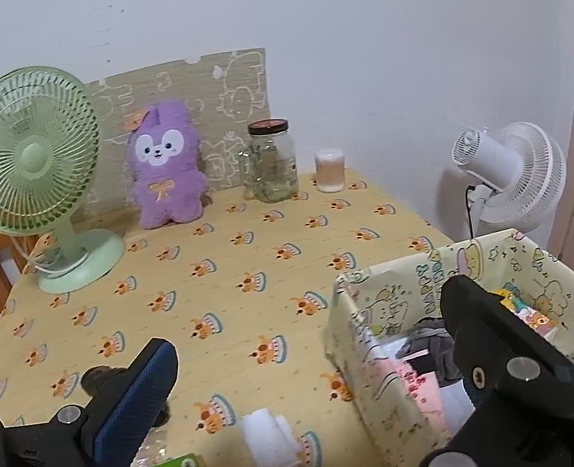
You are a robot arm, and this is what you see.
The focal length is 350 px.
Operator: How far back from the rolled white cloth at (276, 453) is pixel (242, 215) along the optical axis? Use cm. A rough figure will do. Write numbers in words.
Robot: Thirty-eight centimetres.
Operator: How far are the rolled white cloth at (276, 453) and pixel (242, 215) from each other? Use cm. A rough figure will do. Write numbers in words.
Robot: Forty-three centimetres.
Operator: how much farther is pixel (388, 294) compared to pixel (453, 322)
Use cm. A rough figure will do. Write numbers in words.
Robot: Seventeen centimetres.
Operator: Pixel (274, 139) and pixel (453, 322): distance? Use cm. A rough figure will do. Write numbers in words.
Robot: Fifty-two centimetres.
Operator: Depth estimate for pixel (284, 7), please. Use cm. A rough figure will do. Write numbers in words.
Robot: Fifty-seven centimetres.
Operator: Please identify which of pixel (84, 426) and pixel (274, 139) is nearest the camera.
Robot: Pixel (84, 426).
